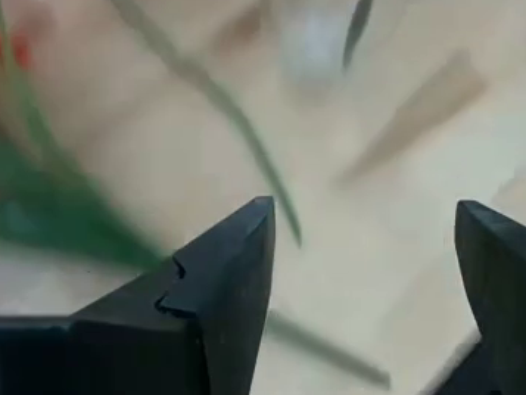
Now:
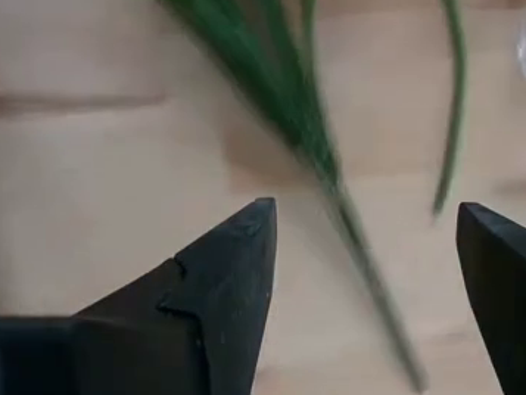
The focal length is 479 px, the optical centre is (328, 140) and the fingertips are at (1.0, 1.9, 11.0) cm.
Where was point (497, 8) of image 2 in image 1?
[237, 45]
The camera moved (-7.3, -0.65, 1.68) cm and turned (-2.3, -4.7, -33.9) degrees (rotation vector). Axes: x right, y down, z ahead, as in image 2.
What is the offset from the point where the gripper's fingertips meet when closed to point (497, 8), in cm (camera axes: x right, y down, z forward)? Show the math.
Same point in image 1: (237, 45)
Lens distortion: small
Corrected for the turn = (237, 45) rotated by (2.3, 4.7, 33.9) degrees = (348, 3)
Shift in x = 348 − 497 = -149 px
Pixels from centre = 348 − 328 = 20 px
Depth = (focal length × move right − pixels from centre × move ahead) ÷ shift = (479 × (-7.3) − 20 × 1.68) ÷ (-149) = (-3496.7 − 33.6) ÷ (-149) = -3530.3 ÷ (-149) = 23.7 cm
Right of the camera = (x − centre x) × depth ÷ focal length = (497 − 328) × 23.7 ÷ 479 = 8.4 cm
Down from the camera = (y − centre y) × depth ÷ focal length = (8 − 140) × 23.7 ÷ 479 = -6.5 cm
From the fingertips = (right, down, depth) − fingertips = (8.4, -6.5, 23.7) − (1.0, 1.9, 11.0) = (7.4, -8.4, 12.7) cm
Is that point where the fingertips would close? no
